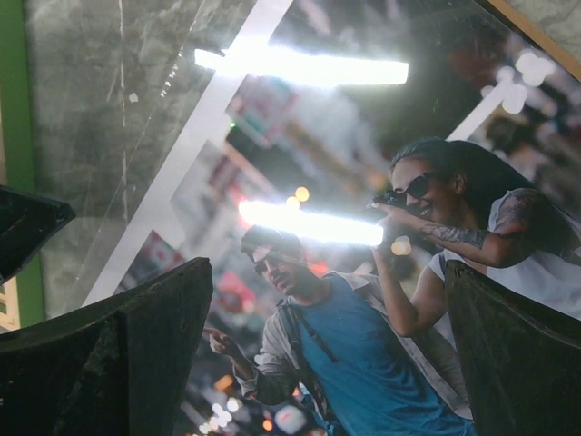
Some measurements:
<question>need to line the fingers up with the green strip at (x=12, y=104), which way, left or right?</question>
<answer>Compared with the jaws, the green strip at (x=12, y=104) is off to the left.</answer>
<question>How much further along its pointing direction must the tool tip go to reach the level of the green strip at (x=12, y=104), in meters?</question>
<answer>The remaining forward travel before the fingers are even with the green strip at (x=12, y=104) is 0.157 meters.</answer>
